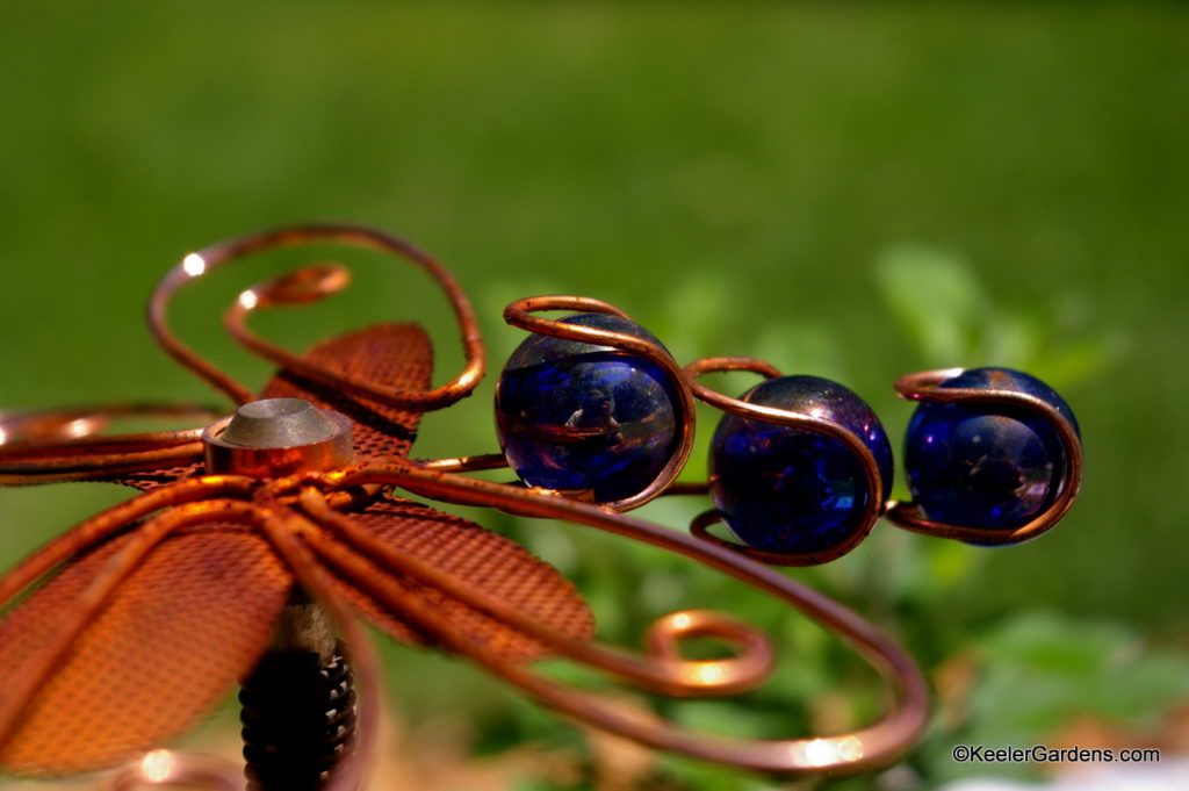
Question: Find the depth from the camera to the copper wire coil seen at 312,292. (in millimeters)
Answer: 225 millimeters

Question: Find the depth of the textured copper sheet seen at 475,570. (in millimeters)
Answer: 168 millimeters

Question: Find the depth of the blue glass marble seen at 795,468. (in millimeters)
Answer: 181 millimeters

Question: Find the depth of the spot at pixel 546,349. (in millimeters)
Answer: 176 millimeters

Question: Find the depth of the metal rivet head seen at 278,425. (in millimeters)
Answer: 175 millimeters

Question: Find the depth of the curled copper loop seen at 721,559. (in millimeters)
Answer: 159 millimeters

